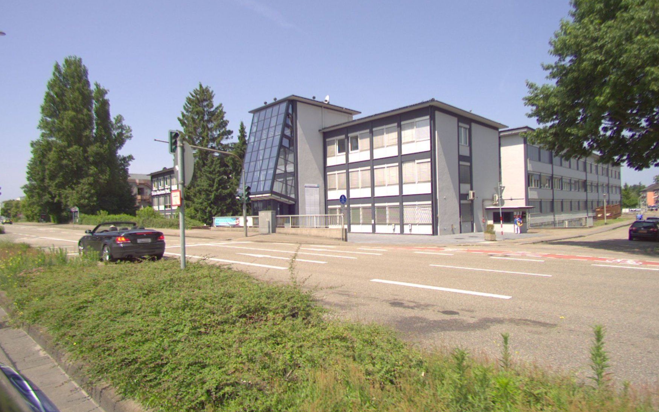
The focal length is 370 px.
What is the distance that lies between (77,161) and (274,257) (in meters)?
74.3

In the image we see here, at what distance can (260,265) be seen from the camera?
1155 cm

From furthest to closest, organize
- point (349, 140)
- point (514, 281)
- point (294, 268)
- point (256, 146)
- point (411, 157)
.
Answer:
point (256, 146) > point (349, 140) > point (411, 157) > point (294, 268) > point (514, 281)

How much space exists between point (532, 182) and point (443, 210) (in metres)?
24.0

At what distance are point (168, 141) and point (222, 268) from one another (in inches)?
513

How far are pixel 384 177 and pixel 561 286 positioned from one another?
27.5m

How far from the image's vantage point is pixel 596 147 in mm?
22030

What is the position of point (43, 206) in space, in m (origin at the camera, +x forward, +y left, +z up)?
(75.76, 57.48, -0.19)

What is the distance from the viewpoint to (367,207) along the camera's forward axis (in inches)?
1435

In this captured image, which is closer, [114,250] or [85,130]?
[114,250]

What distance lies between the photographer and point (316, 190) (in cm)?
3974

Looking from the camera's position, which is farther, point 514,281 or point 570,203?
point 570,203

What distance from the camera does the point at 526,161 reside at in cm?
4683

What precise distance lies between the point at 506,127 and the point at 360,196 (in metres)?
18.0

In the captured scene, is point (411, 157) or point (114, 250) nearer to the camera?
point (114, 250)

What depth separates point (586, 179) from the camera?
222 feet

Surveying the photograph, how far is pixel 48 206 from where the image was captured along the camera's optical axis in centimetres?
7376

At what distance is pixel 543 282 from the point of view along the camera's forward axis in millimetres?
8438

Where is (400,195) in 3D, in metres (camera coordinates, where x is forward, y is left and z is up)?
(33.51, -6.34, 0.91)

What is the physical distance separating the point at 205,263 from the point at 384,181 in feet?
81.0

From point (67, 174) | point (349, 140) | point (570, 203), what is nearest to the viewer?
point (349, 140)

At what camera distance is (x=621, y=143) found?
71.1 ft

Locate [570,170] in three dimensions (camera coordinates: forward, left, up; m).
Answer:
(60.76, -39.21, 5.59)
